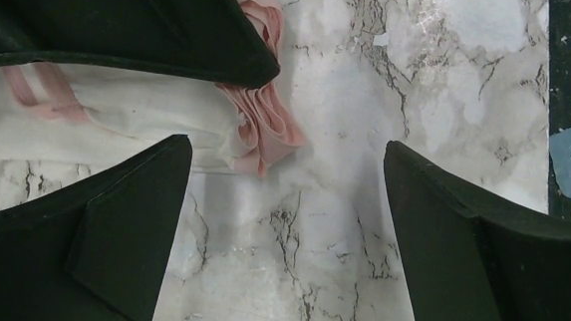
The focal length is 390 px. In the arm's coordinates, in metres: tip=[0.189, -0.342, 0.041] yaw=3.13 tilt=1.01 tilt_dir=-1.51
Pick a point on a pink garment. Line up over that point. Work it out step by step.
Pink garment: at (270, 135)
Going straight down, the gripper lands at: (291, 151)
Error right in the image ≈ -0.008 m
Error up in the image ≈ 0.008 m
Image right, in the arm's axes = (cos(yaw), sin(yaw)) = (cos(3.13), sin(3.13)) = (-1.000, 0.012)
Image up, in the arm's axes = (-sin(yaw), cos(yaw)) = (-0.012, -1.000)
Move = error right * image right + error up * image up = -0.008 * (-1.000, 0.012) + 0.008 * (-0.012, -1.000) = (0.008, -0.008) m
Target = tip + move = (0.189, -0.342) + (0.008, -0.008) = (0.197, -0.350) m
Length of the move = sqrt(0.008^2 + (-0.008)^2) = 0.011 m
Lined up already (within 0.02 m)? 0.011 < 0.02, so yes
